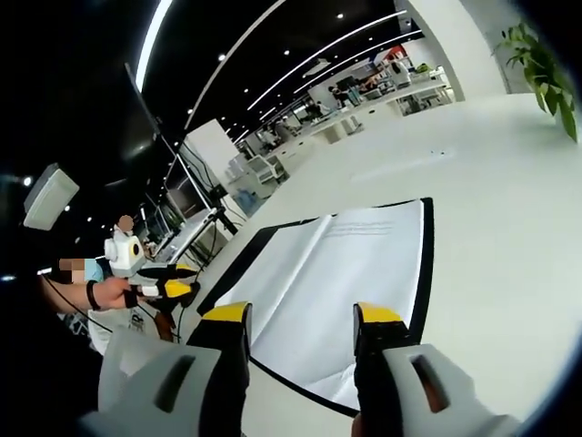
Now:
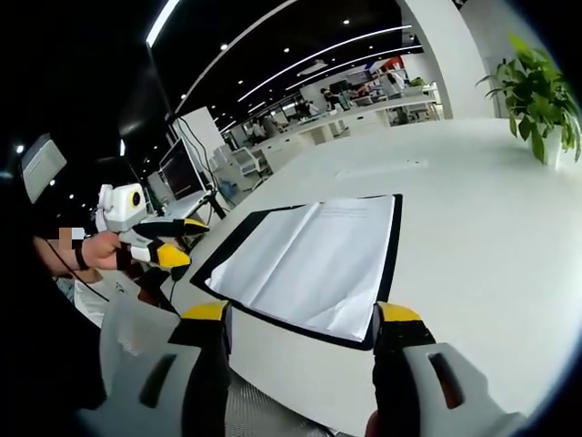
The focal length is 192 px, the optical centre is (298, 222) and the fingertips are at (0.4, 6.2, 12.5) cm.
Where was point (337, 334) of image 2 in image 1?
[347, 405]
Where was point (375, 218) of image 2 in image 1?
[401, 231]
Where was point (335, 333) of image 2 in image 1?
[344, 403]
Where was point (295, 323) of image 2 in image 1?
[300, 384]
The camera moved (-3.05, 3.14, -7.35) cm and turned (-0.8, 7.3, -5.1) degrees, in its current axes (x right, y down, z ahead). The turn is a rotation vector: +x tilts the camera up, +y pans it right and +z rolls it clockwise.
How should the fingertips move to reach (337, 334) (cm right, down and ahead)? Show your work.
Same point in image 1: (347, 405)
Lens distortion: too large to triangulate
Depth by eye ≈ 19.2 cm
Right of the camera ≈ 4.5 cm
Down from the camera ≈ 12.9 cm
From the fingertips = (right, down, depth) - fingertips = (4.5, 12.9, 19.2) - (0.4, 6.2, 12.5) = (4.1, 6.7, 6.7) cm
Would closing now pinch that exact spot? no
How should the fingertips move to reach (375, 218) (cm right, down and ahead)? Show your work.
Same point in image 1: (401, 231)
Lens distortion: too large to triangulate
Depth by eye ≈ 33.7 cm
Right of the camera ≈ 14.2 cm
Down from the camera ≈ -0.9 cm
From the fingertips = (right, down, depth) - fingertips = (14.2, -0.9, 33.7) - (0.4, 6.2, 12.5) = (13.8, -7.1, 21.2) cm
Would closing now pinch that exact spot? no
